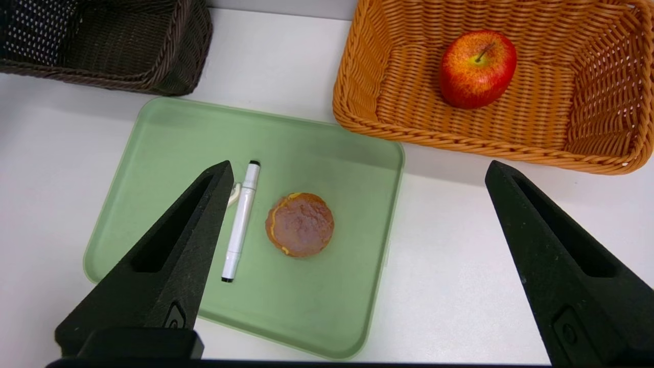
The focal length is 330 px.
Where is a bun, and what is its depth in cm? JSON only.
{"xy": [299, 224], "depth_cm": 35.4}
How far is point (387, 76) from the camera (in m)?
0.431
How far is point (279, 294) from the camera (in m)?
0.394
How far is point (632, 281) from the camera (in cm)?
6.8
